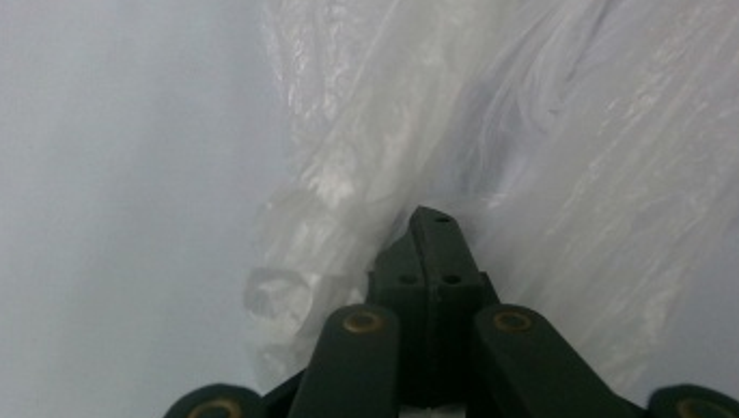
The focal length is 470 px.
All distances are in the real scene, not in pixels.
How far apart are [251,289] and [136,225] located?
44mm

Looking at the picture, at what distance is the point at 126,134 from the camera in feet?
0.423

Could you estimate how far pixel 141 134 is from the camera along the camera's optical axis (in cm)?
12.8

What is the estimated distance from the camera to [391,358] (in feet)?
0.211

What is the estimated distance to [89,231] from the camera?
0.422ft

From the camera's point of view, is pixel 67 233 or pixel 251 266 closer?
pixel 251 266

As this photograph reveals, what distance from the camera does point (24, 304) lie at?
130 millimetres

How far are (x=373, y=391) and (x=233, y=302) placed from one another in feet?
0.218

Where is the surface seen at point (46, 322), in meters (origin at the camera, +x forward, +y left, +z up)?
(0.129, 0.090, -0.032)

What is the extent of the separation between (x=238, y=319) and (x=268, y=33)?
0.243 ft

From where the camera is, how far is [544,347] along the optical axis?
66mm

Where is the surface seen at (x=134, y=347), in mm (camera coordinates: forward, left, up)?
(123, 63, -37)

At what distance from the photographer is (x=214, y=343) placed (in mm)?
120

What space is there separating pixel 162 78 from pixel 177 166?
2.5cm

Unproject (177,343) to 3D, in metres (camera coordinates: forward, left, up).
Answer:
(0.121, 0.050, -0.035)

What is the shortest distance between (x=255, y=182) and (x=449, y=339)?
0.067 meters

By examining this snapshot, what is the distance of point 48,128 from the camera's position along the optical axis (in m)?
0.134

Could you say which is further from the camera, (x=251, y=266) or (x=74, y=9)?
(x=74, y=9)

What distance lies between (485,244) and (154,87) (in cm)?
10.0

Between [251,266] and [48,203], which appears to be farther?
[48,203]

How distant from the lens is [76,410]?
125mm
